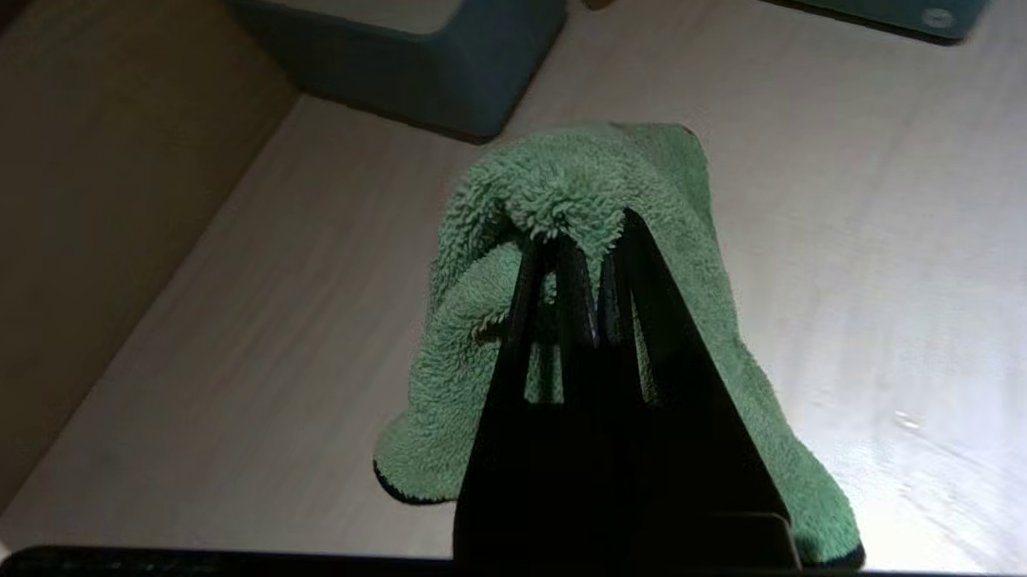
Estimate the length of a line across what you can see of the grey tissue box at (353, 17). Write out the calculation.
True span ≈ 19.8 cm
Edge pixels: (236, 17), (565, 17)
Apparent span = 565 - 236 = 329 px
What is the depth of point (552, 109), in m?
0.373
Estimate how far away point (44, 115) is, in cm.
30.0
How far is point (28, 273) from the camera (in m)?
0.314
